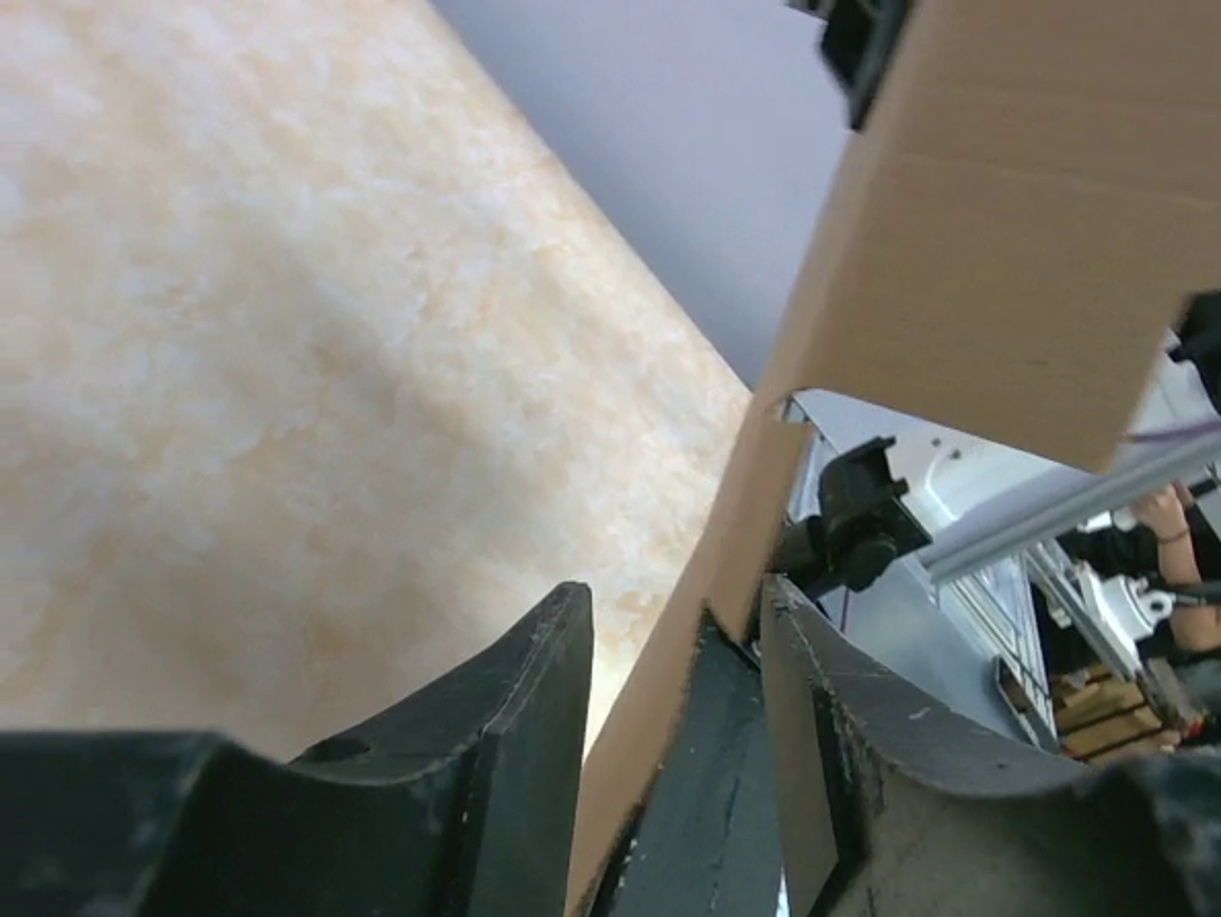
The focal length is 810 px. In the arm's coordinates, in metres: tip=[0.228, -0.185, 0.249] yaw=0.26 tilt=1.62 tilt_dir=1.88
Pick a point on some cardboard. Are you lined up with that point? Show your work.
Cardboard: at (1049, 179)
Spot straight below the gripper: (192, 891)
Offset right in the image ≈ -0.006 m, ignoring height (the point only appears right of the landing spot because of the viewpoint)
Offset up in the image ≈ 0.029 m
Image right, in the arm's axes = (cos(yaw), sin(yaw)) = (cos(0.26), sin(0.26)) = (0.966, 0.257)
Image up, in the arm's axes = (-sin(yaw), cos(yaw)) = (-0.257, 0.966)
Move = offset right * image right + offset up * image up = -0.006 * (0.966, 0.257) + 0.029 * (-0.257, 0.966) = (-0.013, 0.026) m
New position = tip + move = (0.228, -0.185) + (-0.013, 0.026) = (0.215, -0.159) m
Distance to move = sqrt((-0.013)^2 + 0.026^2) = 0.029 m
Lined up (within 0.02 m)? 0.029 >= 0.02, so no
